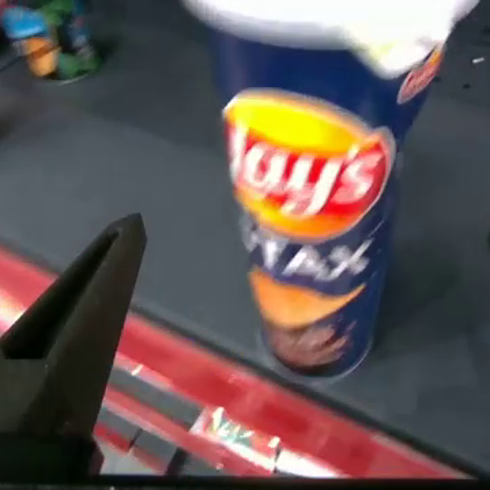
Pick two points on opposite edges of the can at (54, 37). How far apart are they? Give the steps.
Real span ≈ 6.4 cm
Endpoints: (17, 48), (88, 28)
Span in the image = √((88 - 17)² + (48 - 28)²) = 74 px
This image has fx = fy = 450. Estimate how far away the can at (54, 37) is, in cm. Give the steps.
Distance from the camera = focal length · real span / span in the image = 450 · 6.4 / 74 = 38.9 cm
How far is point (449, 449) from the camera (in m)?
0.22
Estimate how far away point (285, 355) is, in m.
0.23
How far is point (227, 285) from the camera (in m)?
0.29
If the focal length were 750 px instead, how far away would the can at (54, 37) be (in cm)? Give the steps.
Distance from the camera = focal length · real span / span in the image = 750 · 6.4 / 74 = 64.9 cm
